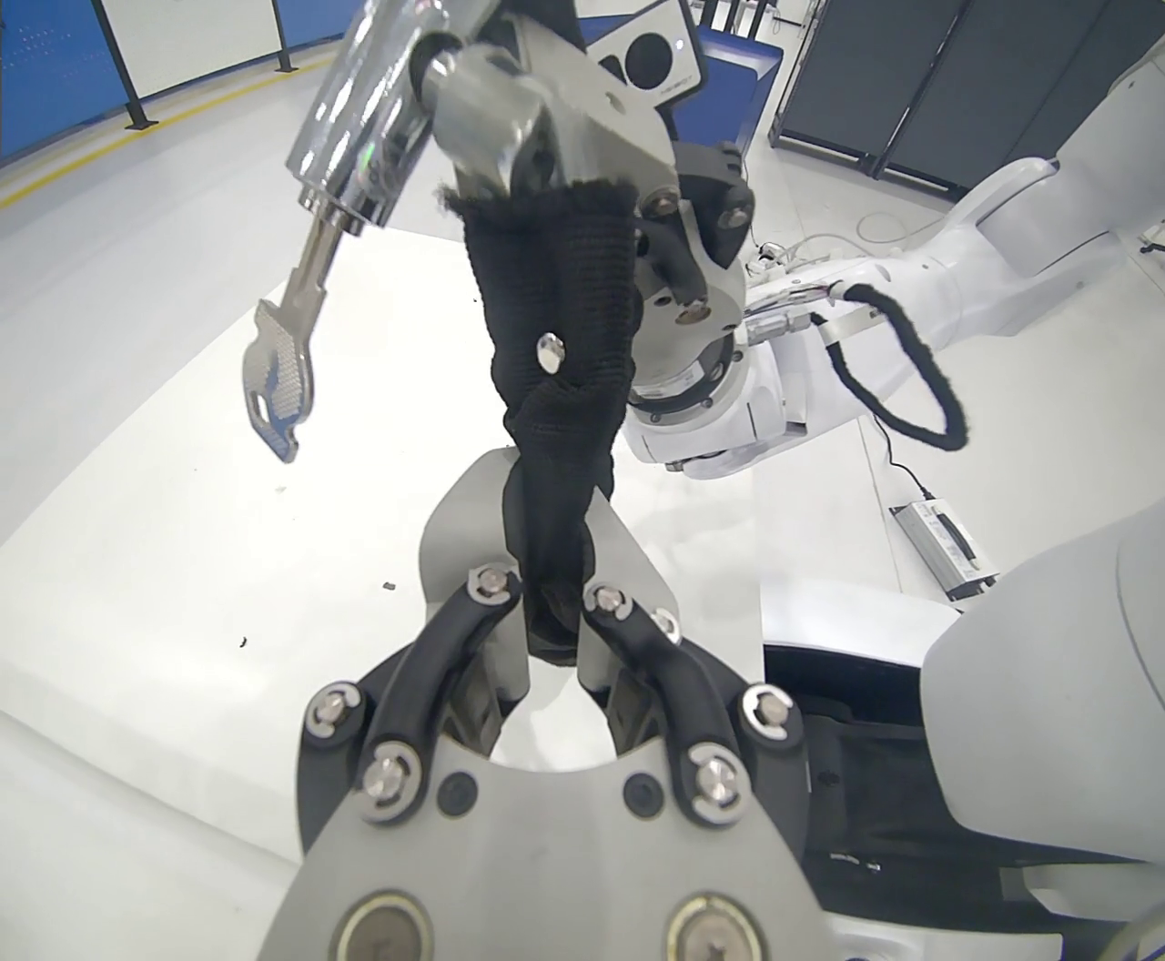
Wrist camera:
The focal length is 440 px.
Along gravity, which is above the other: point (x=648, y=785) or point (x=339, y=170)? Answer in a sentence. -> The one that's higher is point (x=339, y=170).
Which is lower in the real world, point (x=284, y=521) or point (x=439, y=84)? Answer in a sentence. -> Of point (x=284, y=521) and point (x=439, y=84), point (x=284, y=521) is lower.
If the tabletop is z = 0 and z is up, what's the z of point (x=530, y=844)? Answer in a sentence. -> Relative to the tabletop, the height of point (x=530, y=844) is 25.3 cm.
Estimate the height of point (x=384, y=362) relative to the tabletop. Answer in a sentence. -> Measured up from the tabletop, point (x=384, y=362) is at 0.0 cm.
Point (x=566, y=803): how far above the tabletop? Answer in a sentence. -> Measured up from the tabletop, point (x=566, y=803) is at 25.2 cm.
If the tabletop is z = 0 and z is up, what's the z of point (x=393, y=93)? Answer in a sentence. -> Relative to the tabletop, the height of point (x=393, y=93) is 30.4 cm.
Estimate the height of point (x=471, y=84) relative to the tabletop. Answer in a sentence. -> Measured up from the tabletop, point (x=471, y=84) is at 30.7 cm.
